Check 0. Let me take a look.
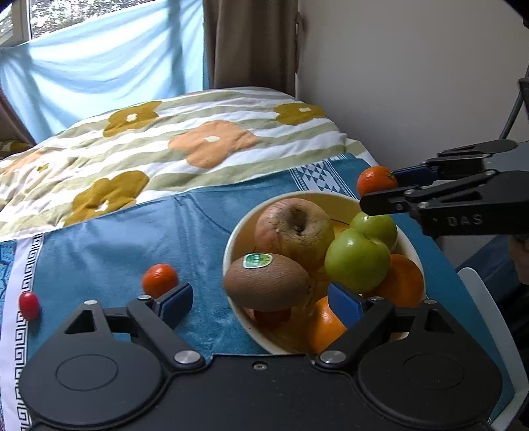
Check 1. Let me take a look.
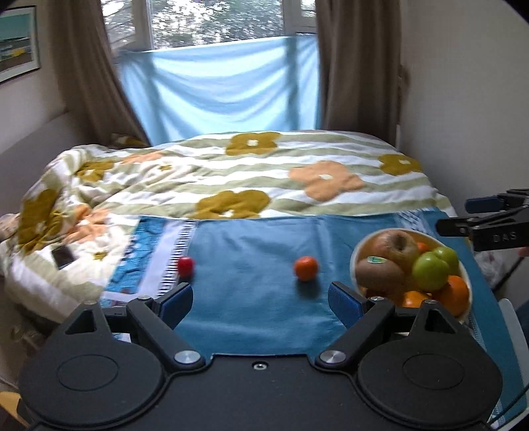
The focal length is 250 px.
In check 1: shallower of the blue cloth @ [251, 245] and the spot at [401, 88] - the blue cloth @ [251, 245]
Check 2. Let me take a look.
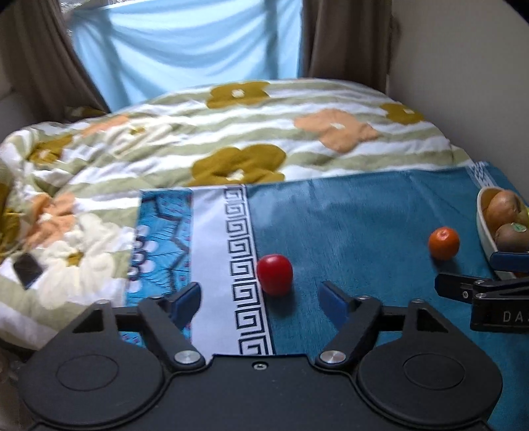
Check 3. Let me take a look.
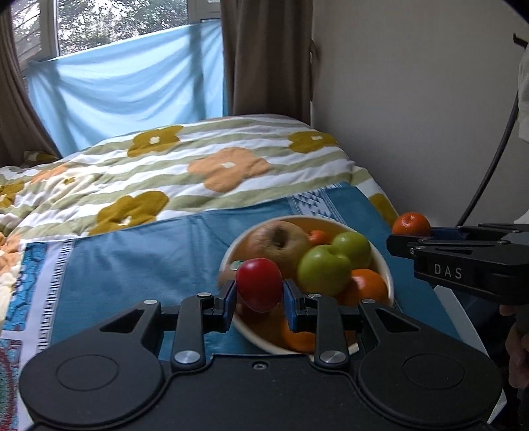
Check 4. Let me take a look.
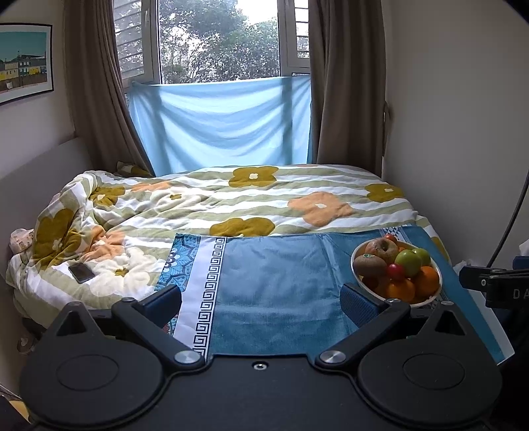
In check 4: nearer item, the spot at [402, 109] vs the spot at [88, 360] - the spot at [88, 360]
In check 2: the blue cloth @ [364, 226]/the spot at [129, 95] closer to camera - the blue cloth @ [364, 226]
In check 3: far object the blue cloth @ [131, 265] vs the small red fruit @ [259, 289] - the blue cloth
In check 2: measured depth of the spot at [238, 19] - 99.9cm
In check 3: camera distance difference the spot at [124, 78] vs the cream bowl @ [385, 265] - 84.5cm
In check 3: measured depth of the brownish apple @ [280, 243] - 26.5cm
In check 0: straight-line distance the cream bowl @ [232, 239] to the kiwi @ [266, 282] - 8.0cm
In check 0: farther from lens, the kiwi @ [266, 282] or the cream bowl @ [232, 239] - the cream bowl
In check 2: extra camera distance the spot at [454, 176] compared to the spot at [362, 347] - 24.4cm
